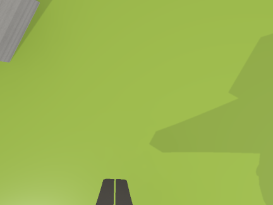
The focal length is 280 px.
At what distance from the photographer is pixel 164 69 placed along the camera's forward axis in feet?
0.436

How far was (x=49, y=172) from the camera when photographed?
15.1 centimetres

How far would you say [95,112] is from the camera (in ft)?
0.468

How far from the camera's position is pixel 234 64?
125 millimetres

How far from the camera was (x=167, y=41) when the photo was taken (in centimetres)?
13.2

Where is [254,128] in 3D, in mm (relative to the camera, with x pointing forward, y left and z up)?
(125, -50, -11)

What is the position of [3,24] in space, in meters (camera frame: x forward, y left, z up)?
(0.134, 0.067, 0.040)

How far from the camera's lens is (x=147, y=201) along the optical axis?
13.8cm

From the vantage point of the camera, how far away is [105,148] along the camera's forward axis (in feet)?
0.466

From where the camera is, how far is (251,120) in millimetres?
125

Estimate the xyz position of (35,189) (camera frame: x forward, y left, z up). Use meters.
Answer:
(0.154, 0.056, -0.048)

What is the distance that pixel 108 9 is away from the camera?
13.8 centimetres
